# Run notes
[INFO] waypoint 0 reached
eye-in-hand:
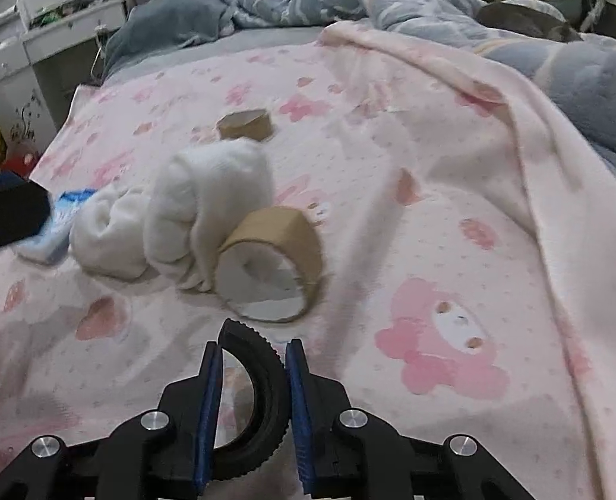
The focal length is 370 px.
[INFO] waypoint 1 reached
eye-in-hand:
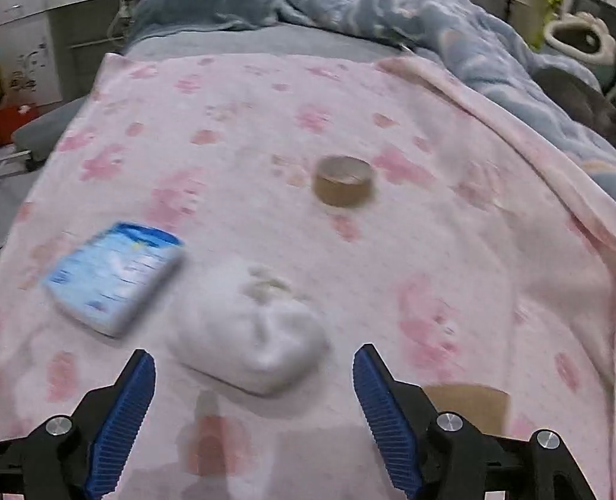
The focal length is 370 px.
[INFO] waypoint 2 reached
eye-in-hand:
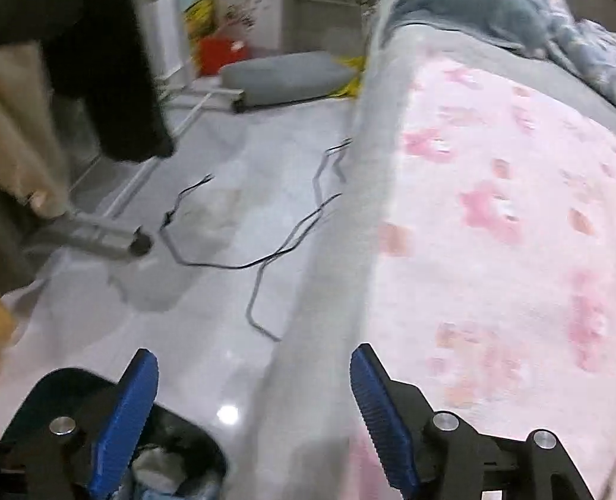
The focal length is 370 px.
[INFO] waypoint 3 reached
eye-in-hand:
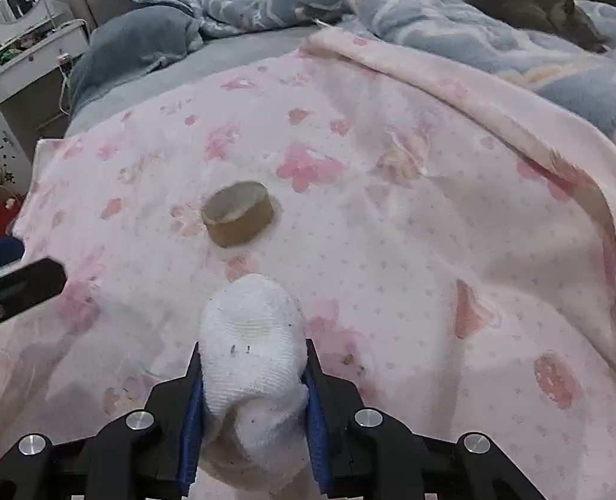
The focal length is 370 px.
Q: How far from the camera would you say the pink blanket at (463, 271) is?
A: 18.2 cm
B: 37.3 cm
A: A
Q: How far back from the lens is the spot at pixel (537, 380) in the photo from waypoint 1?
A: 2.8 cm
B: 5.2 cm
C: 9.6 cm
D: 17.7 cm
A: D
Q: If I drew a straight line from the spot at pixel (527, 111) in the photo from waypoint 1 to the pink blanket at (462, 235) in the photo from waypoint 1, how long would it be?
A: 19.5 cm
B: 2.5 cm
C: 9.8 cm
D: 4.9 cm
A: A
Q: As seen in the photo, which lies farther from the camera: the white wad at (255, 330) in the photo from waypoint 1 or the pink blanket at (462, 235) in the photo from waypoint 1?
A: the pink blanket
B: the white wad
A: A
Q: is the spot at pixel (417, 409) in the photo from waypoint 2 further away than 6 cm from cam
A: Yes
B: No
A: A
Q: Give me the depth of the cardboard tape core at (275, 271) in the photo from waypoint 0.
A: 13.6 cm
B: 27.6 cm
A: A
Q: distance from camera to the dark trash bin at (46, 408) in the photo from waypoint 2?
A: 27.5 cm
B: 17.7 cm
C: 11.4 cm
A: A
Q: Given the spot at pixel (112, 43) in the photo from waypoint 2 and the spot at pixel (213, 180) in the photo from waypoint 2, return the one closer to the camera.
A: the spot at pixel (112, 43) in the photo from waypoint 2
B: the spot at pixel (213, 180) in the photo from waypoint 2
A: A
